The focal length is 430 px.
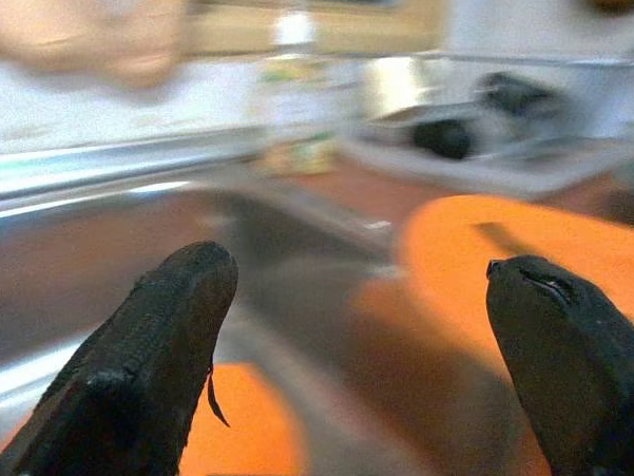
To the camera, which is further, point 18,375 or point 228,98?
point 228,98

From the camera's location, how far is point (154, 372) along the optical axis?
0.062m

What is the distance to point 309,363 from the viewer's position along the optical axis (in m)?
0.386

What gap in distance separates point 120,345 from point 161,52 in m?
0.451

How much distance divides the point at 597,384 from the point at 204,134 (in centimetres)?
49.7

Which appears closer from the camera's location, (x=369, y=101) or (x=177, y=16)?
(x=177, y=16)

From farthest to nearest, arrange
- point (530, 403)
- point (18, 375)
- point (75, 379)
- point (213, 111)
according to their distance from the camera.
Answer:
point (213, 111)
point (18, 375)
point (530, 403)
point (75, 379)

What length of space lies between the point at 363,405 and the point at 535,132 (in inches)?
15.15

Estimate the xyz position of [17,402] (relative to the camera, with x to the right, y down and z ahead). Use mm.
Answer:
(-248, 137, 357)

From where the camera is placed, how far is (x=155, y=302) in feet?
0.233

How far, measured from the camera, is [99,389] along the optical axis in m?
0.057

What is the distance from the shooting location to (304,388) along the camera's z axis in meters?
0.376

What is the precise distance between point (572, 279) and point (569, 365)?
1.7 cm

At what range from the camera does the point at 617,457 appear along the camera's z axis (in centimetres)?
6.0

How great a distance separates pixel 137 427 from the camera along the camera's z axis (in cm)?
6.1

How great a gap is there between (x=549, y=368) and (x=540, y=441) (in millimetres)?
14

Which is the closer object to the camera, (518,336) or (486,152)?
(518,336)

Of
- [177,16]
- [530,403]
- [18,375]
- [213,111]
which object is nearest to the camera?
[530,403]

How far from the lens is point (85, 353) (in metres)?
0.062

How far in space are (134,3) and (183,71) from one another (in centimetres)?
8.2

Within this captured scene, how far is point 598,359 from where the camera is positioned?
2.46 inches

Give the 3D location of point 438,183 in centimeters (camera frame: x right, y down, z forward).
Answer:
(12.1, -5.5, 42.3)

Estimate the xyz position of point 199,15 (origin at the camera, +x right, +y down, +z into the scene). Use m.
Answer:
(-0.132, -0.251, 0.480)
